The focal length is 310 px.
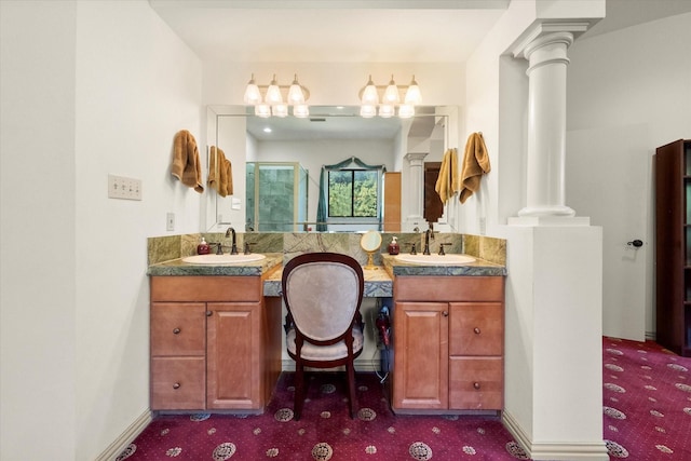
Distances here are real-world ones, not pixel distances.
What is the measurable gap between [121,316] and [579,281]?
2115mm

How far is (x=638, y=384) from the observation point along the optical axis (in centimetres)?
196

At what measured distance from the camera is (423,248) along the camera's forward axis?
2.22 meters

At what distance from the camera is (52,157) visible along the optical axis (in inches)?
46.6

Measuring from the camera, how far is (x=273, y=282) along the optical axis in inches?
67.3

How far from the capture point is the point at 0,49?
3.89 feet

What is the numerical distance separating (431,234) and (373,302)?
644 mm

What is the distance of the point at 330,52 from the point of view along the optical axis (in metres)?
2.06

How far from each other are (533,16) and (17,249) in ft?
7.93

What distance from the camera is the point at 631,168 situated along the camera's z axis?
2.68 m

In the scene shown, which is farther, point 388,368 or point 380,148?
point 380,148

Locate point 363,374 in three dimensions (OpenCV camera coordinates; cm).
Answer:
(13, 102, 218)

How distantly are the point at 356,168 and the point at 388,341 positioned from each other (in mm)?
1232

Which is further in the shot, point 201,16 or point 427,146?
point 427,146

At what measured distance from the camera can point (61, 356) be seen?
3.92ft

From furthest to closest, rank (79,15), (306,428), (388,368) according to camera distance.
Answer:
(388,368) > (306,428) > (79,15)

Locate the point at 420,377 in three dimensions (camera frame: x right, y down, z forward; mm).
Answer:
(400, 782, 1628)

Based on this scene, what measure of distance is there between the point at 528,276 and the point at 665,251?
2.12 m

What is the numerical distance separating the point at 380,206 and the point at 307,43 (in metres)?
1.19

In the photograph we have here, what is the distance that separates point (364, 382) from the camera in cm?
205

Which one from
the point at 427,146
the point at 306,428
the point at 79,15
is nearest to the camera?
the point at 79,15

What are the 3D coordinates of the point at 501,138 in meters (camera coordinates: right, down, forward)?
(0.89, -0.52, 1.74)
